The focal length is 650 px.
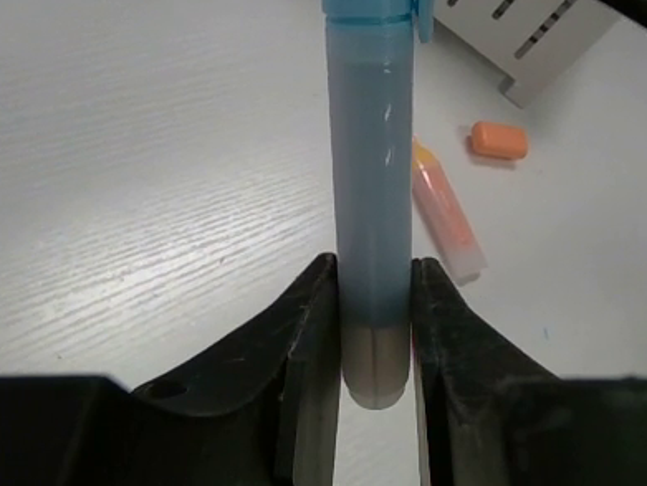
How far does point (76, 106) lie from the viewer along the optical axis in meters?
0.358

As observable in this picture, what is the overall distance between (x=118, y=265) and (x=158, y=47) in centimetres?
13.9

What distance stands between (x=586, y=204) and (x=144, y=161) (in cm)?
31.3

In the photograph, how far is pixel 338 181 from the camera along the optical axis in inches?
4.42

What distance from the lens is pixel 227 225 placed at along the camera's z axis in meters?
0.362

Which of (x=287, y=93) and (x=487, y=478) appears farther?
(x=287, y=93)

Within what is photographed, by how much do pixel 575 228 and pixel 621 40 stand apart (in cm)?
23.6

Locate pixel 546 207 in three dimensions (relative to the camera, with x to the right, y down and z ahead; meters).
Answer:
(0.161, -0.025, 0.451)

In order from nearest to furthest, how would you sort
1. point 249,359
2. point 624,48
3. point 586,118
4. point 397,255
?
1. point 249,359
2. point 397,255
3. point 586,118
4. point 624,48

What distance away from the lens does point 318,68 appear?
1.398 ft

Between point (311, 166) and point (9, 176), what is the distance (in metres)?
0.159

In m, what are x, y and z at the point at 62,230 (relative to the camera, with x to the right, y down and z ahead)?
(-0.126, -0.007, 0.331)

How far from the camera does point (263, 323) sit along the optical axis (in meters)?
0.102

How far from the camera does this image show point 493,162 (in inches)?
17.70

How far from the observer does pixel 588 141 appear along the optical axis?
49.6 centimetres

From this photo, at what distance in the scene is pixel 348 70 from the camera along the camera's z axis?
100 millimetres

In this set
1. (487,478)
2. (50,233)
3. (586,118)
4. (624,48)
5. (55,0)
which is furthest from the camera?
(624,48)

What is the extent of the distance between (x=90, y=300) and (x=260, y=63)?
0.180 metres

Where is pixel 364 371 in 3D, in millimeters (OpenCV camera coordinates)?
(8, 24, 122)

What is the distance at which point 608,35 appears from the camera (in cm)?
56.5

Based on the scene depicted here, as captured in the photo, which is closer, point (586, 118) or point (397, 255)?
point (397, 255)

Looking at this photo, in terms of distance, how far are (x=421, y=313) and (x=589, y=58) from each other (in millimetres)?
514

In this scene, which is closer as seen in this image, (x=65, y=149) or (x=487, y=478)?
(x=487, y=478)
